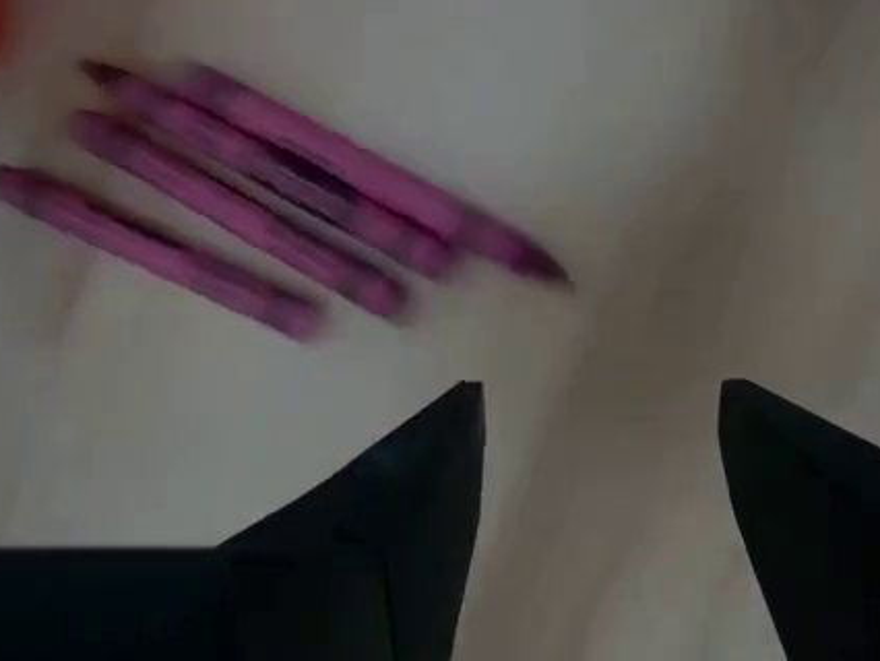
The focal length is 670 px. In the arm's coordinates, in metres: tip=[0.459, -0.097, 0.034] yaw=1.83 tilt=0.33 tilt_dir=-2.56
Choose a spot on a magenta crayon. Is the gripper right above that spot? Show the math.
Magenta crayon: at (46, 197)
Spot straight below the gripper: (606, 374)
Offset right in the image ≈ -0.126 m
Offset up in the image ≈ 0.037 m
Image right, in the arm's axes = (cos(yaw), sin(yaw)) = (cos(1.83), sin(1.83)) = (-0.256, 0.967)
Image up, in the arm's axes = (-sin(yaw), cos(yaw)) = (-0.967, -0.256)
Move = offset right × image right + offset up × image up = -0.126 × (-0.256, 0.967) + 0.037 × (-0.967, -0.256) = (-0.004, -0.131) m
Target = tip + move = (0.459, -0.097) + (-0.004, -0.131) = (0.455, -0.228) m
Distance to move = √((-0.004)² + (-0.131)²) = 0.131 m
Lined up (within 0.02 m)? 0.131 ≥ 0.02, so no
